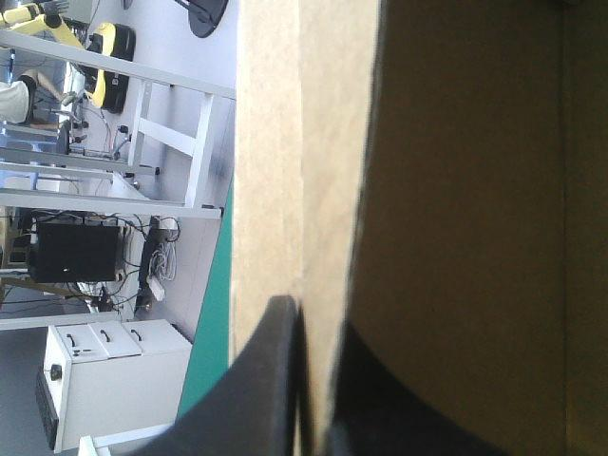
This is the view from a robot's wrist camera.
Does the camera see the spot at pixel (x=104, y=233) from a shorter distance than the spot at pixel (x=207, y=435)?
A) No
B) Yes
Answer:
A
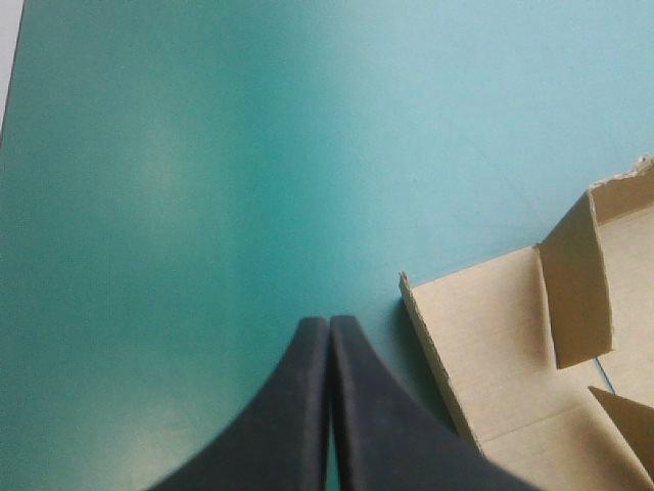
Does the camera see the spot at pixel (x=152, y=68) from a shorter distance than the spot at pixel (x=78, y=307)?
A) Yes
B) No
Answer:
B
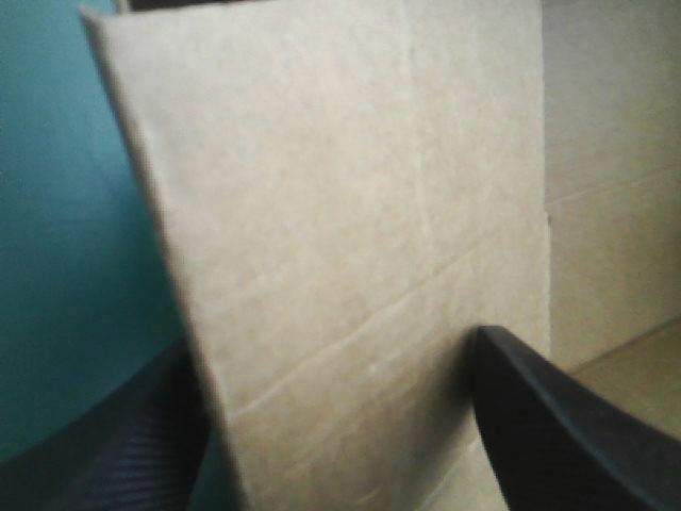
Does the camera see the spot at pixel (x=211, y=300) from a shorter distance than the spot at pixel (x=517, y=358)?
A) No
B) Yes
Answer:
B
